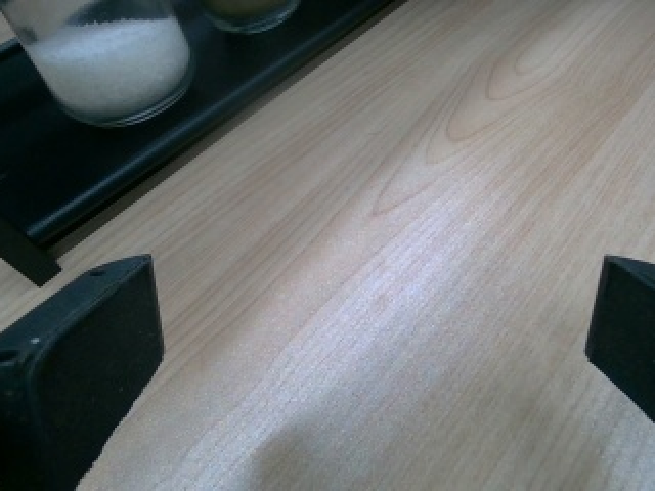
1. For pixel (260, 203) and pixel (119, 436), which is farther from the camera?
Pixel (260, 203)
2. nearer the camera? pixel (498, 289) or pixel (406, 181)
Pixel (498, 289)
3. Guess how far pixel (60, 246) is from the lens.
17.7 centimeters
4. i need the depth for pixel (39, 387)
5.8 centimeters
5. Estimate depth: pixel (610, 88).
17.2 centimeters
